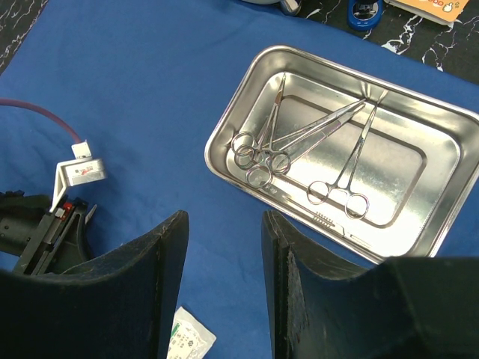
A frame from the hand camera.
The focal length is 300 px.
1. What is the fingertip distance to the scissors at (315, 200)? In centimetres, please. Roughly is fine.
roughly 20 cm
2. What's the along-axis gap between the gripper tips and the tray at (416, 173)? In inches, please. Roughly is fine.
4 in forward.
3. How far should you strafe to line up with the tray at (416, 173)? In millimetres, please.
191 mm to the right.
